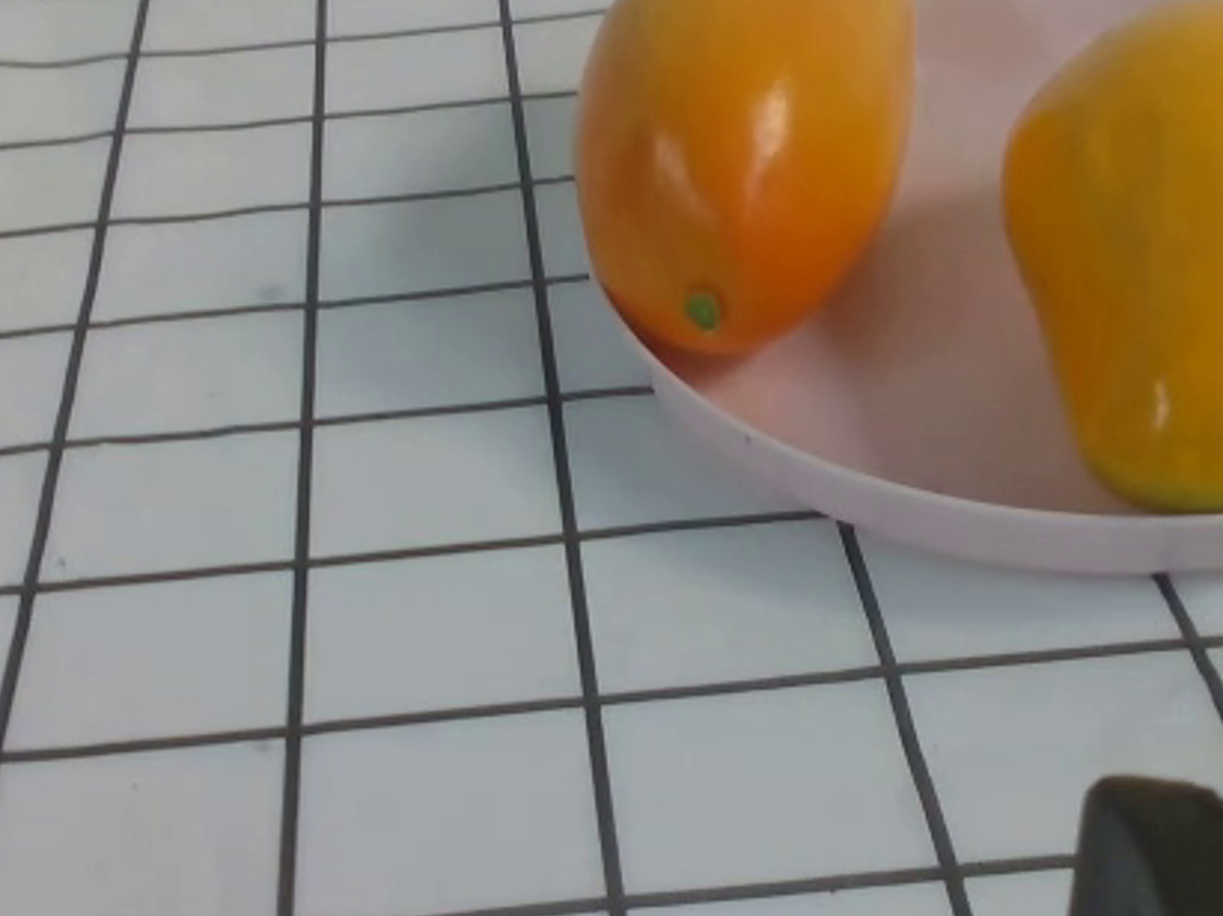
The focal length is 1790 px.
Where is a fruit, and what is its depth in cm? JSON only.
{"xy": [745, 114], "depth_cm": 30.6}
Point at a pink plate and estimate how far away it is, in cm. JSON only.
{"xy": [909, 417], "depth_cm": 33.2}
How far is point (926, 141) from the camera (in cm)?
40.1
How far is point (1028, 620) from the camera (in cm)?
29.5
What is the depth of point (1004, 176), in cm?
32.5
